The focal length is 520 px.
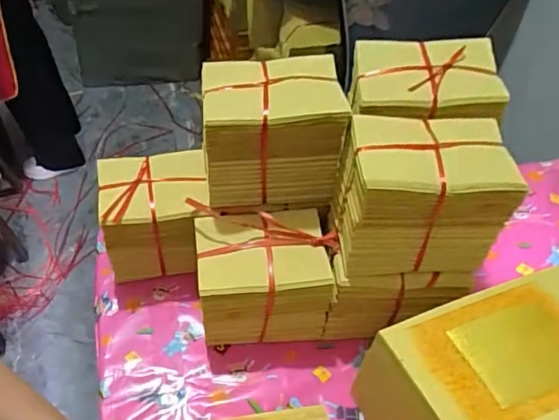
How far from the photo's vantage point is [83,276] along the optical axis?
161.1 cm

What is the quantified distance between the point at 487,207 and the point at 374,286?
15.1cm

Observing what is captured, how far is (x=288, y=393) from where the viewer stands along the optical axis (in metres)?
0.671

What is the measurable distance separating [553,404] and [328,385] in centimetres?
26.2

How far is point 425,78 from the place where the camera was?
674 mm

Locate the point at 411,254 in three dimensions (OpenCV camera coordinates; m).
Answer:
(0.147, 0.057, 0.633)

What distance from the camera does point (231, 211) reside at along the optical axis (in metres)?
0.691

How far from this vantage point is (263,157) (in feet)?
2.124

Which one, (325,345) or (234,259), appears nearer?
(234,259)

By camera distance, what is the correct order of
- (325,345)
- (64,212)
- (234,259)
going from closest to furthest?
1. (234,259)
2. (325,345)
3. (64,212)

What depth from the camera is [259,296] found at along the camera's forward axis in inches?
24.67

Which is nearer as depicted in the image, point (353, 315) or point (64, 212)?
point (353, 315)

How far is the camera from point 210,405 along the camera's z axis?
651 millimetres

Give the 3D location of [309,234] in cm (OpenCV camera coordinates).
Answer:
(3.3, 3.6, 66.6)

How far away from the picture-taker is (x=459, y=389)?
1.700ft

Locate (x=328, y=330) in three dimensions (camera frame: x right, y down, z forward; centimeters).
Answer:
(6.3, 16.6, 70.8)

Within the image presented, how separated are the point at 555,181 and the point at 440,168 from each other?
0.462 metres

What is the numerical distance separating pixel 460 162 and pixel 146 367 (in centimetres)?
45.5

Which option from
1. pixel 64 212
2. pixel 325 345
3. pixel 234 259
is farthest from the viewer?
pixel 64 212

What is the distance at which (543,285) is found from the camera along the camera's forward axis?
605 millimetres

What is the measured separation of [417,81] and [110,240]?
42.7 cm

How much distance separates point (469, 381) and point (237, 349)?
0.302 metres
